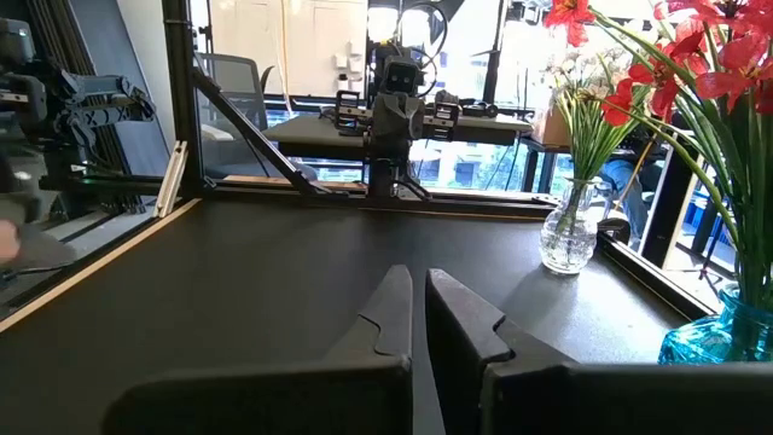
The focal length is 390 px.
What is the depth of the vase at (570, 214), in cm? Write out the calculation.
Actual span ≈ 13.2 cm
Edge pixels: (564, 273), (574, 178)
Span in pixels = √((574 - 564)² + (273 - 178)²) = 96 px
Distance from the camera = focal length · actual span / span in pixels = 390 · 13.2 / 96 = 53.6 cm
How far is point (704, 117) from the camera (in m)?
0.215
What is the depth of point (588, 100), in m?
0.507
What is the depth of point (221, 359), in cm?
34.1
